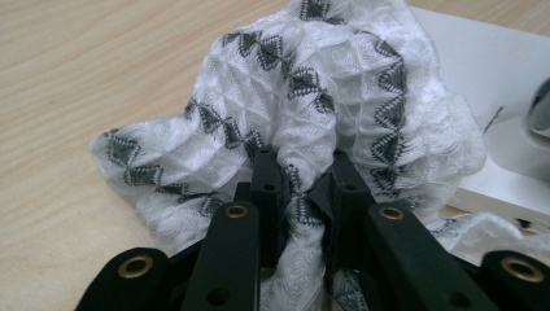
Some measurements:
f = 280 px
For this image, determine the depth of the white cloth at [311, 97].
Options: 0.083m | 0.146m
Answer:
0.083m
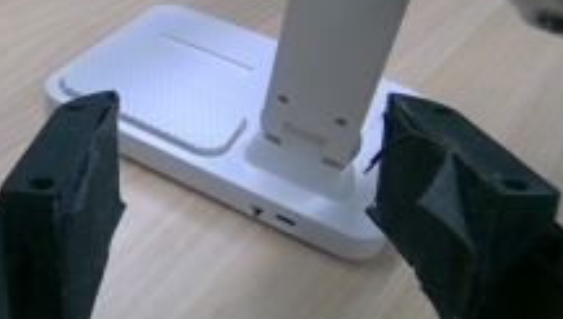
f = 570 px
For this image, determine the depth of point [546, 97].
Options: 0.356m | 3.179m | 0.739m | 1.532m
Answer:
0.356m
